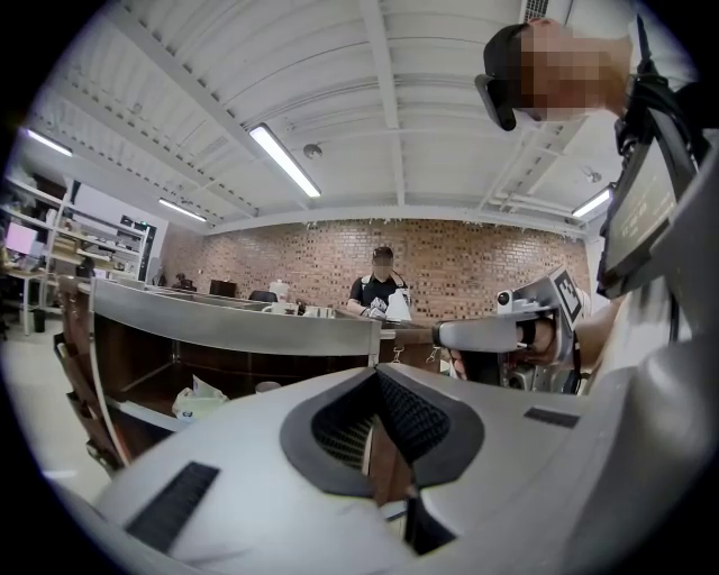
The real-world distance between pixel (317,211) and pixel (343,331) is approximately 259.2 centimeters.
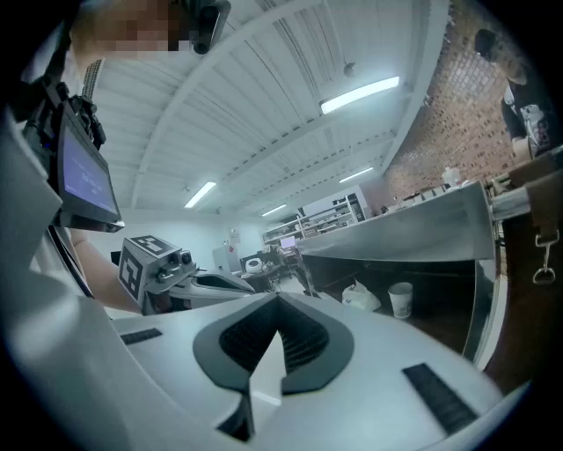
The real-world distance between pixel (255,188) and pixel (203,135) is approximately 206.2 centimeters.
